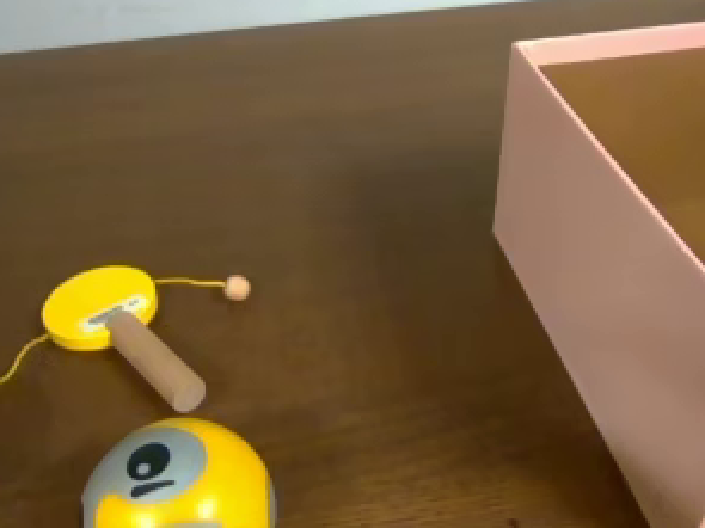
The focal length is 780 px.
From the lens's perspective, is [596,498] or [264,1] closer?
[596,498]

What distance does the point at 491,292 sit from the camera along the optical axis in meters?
0.36

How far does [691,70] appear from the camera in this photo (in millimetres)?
347

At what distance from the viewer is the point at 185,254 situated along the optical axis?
387 mm

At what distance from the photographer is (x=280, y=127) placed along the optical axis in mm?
478

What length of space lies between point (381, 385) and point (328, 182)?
0.15 m

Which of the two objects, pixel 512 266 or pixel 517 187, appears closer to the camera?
pixel 517 187

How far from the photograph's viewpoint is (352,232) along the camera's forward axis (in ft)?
1.29

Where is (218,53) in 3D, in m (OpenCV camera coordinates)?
(-0.098, -0.154, 0.562)

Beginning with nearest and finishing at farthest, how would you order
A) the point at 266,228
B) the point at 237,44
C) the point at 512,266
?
1. the point at 512,266
2. the point at 266,228
3. the point at 237,44

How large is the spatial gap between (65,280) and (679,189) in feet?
1.01

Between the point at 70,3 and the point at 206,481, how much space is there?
45.5cm

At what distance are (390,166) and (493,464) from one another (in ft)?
0.67

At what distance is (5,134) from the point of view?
482mm

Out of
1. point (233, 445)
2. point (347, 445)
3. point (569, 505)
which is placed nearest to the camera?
point (233, 445)

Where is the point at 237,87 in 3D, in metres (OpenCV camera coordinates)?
(-0.077, -0.120, 0.522)

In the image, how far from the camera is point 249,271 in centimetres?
37.6

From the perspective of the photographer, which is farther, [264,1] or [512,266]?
[264,1]

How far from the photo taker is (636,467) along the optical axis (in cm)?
26.8

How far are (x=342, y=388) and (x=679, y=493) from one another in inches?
5.17

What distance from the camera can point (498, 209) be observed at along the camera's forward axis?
1.239 feet

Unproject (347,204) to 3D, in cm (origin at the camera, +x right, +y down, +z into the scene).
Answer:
(-0.2, -3.2, 41.5)

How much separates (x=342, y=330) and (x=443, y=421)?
0.06 meters
